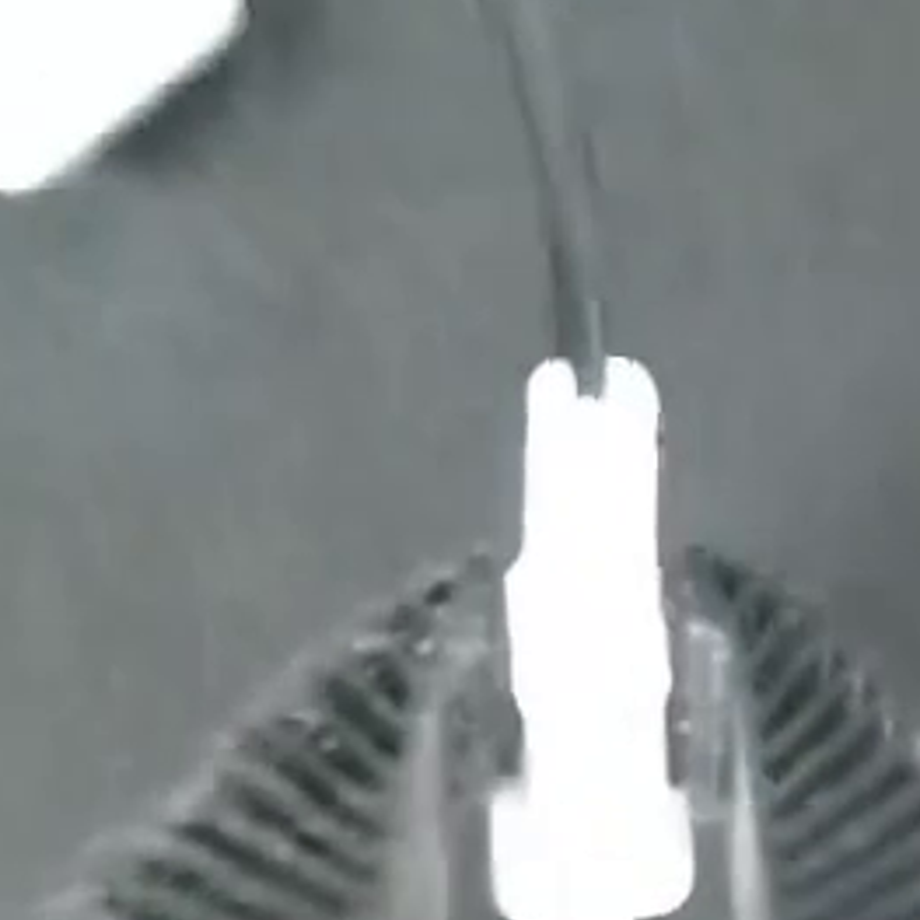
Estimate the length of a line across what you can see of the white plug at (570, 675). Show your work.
Actual span ≈ 1.2 cm
Endpoints: (508, 675), (669, 675)
Span in pixels = 669 - 508 = 161 px
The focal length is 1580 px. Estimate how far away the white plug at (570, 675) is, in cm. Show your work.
Distance from the camera = focal length · actual span / span in pixels = 1580 · 1.2 / 161 = 11.8 cm
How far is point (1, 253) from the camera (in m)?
0.170
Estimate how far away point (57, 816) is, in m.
0.193
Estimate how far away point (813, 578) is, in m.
0.189
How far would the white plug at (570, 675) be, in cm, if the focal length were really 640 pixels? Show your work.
Distance from the camera = focal length · actual span / span in pixels = 640 · 1.2 / 161 = 4.8 cm
